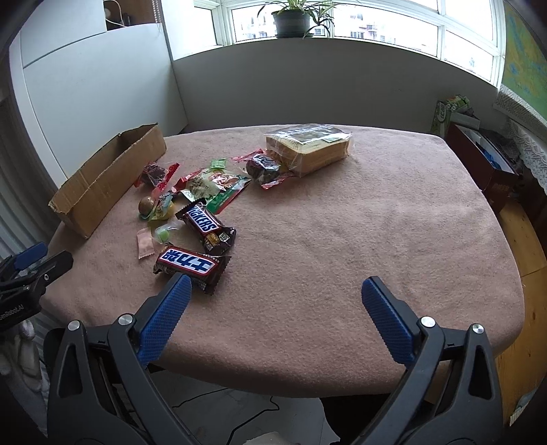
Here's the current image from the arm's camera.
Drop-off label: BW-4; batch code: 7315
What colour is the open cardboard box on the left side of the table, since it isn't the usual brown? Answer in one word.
Brown
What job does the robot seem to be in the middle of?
It seems to be sorting or picking up the packaged items scattered on the table, perhaps to put them in a box.
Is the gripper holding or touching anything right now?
Nothing that can be seen
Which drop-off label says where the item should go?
The item should go to the drop-off labelled BW-4.
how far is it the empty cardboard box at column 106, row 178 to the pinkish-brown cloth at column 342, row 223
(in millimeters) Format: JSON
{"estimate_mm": 344}
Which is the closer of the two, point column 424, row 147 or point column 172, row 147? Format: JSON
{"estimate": "point column 424, row 147"}
